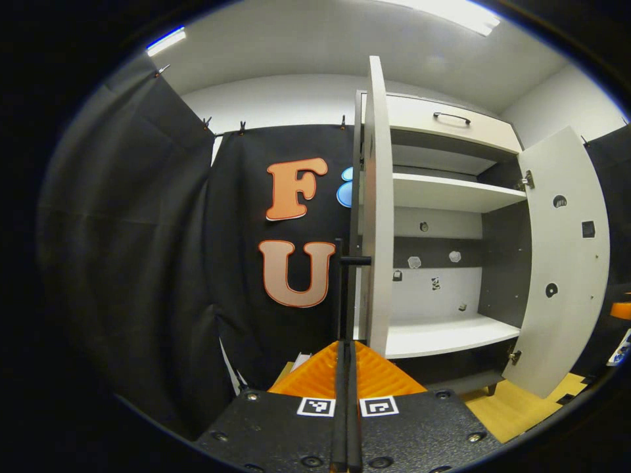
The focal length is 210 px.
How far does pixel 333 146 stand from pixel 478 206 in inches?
28.48

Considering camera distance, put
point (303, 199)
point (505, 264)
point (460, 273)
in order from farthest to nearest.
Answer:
point (303, 199), point (460, 273), point (505, 264)

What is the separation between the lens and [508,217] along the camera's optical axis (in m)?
0.487

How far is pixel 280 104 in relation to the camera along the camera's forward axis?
4.127 ft

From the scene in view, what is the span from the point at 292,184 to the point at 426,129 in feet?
2.084

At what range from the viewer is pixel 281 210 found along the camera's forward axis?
931 millimetres

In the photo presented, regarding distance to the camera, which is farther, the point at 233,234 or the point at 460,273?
the point at 233,234

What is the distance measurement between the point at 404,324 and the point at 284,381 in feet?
2.368

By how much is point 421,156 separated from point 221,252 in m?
0.930

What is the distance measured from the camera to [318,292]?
0.869m

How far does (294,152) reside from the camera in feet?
3.139

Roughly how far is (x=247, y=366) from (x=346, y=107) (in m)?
1.815

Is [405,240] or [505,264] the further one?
[405,240]

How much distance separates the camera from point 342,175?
0.919 metres

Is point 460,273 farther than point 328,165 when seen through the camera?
No

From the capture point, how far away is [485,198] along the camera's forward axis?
1.585 feet

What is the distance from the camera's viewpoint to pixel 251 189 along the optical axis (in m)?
0.961

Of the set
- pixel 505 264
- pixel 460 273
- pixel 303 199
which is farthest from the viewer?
pixel 303 199

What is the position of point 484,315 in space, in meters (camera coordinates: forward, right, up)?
(0.573, 0.653, -0.362)

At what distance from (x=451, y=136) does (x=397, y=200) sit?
310mm

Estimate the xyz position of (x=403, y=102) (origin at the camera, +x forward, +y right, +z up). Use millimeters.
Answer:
(464, 240, 457)

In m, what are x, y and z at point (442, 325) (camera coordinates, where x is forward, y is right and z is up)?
(0.576, 0.433, -0.360)

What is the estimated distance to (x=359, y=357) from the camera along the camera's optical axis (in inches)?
4.34
